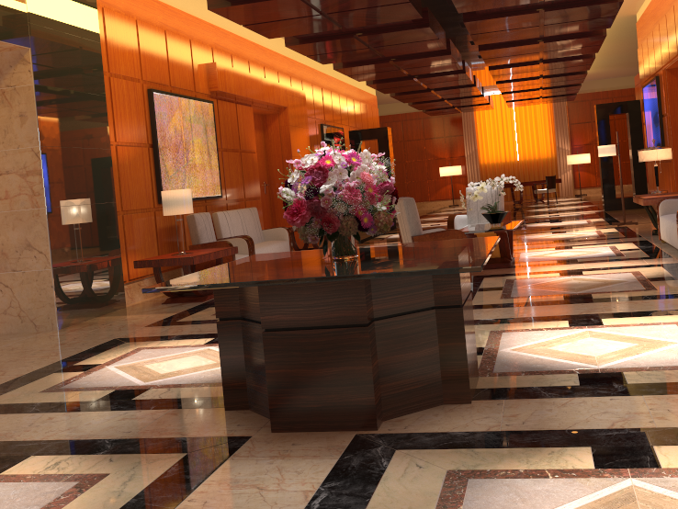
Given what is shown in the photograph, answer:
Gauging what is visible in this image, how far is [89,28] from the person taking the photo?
8.82 m

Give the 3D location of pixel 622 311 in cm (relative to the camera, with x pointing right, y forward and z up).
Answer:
(216, 620, -43)

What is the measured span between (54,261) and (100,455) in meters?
4.53

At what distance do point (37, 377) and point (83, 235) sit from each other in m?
2.92

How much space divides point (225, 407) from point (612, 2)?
8.75 meters

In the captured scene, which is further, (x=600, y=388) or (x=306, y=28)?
(x=306, y=28)

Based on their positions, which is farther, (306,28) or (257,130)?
(257,130)

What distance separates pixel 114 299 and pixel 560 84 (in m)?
15.3

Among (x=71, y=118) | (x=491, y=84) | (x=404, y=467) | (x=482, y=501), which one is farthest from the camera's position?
(x=491, y=84)

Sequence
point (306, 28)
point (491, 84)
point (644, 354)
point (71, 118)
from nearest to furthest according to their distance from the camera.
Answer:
point (644, 354), point (71, 118), point (306, 28), point (491, 84)

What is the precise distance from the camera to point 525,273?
8977 mm

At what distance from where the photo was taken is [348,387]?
12.6 feet

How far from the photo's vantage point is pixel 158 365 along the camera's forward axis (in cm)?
584

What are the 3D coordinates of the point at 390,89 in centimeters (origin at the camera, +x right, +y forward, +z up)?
(121, 1873, 384)

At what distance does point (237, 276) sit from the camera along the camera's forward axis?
405 cm

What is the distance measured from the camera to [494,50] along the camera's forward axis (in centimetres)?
1406

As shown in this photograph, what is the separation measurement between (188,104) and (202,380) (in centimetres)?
679

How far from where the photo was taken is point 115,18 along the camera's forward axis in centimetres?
949

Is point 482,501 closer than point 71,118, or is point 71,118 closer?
point 482,501

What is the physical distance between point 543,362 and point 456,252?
106 centimetres

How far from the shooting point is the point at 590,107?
29564 millimetres

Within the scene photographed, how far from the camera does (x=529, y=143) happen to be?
30.1 metres

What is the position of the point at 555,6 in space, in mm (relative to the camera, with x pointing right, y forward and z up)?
(2973, 10941, 3399)
